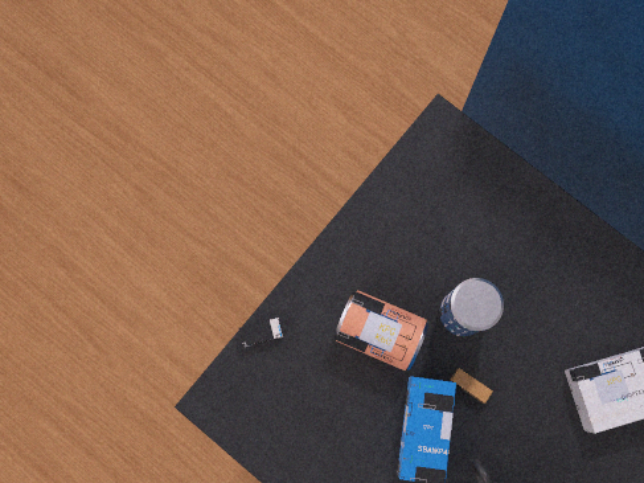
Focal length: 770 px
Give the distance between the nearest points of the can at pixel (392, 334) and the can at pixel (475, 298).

2.2 cm

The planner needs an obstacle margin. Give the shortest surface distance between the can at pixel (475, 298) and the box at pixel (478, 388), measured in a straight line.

4.4 cm

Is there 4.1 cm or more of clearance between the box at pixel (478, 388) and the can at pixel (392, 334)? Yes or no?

Yes

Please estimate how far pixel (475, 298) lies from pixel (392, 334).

11.9 cm

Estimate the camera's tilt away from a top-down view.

11°

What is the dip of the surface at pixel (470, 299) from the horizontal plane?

0°

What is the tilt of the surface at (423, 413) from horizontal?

0°

